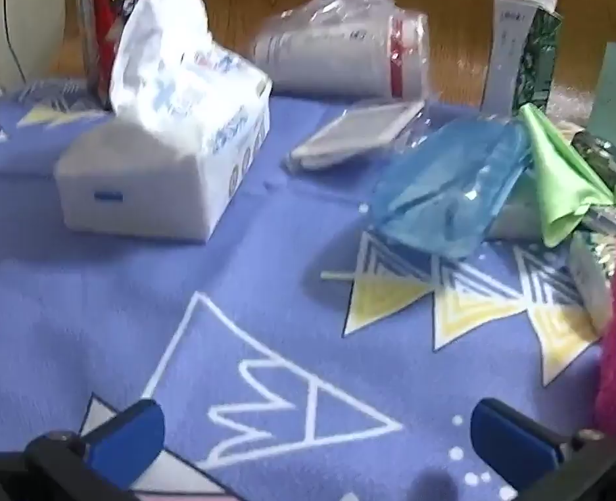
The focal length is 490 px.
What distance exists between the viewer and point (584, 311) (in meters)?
0.21

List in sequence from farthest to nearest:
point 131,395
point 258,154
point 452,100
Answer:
point 452,100, point 258,154, point 131,395

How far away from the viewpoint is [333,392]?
6.85 inches

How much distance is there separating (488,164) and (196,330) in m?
0.15

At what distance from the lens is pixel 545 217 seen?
0.733 feet

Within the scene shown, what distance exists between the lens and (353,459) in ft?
0.50

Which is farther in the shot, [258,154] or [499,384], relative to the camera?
[258,154]

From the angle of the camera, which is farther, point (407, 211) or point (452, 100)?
point (452, 100)

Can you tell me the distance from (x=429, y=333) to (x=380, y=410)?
4.5 centimetres

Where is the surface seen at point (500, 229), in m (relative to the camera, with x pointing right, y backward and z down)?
(0.107, -0.257, -0.013)

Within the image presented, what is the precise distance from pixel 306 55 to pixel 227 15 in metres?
0.16

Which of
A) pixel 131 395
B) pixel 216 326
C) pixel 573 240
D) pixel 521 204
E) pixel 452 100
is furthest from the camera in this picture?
pixel 452 100

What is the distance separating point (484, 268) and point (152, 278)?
16.2 cm

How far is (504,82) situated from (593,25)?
192 millimetres

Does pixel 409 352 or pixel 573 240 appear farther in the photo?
pixel 573 240

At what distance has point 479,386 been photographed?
174mm

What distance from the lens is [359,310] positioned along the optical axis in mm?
207

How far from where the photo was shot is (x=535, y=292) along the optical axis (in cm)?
21.7

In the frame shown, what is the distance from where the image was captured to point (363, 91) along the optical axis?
1.368 feet

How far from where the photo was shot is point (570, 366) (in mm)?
179

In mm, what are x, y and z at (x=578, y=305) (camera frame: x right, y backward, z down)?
(131, -210, 25)

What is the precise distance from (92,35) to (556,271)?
0.43m

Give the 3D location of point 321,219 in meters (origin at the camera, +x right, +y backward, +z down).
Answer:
(0.007, -0.263, -0.017)
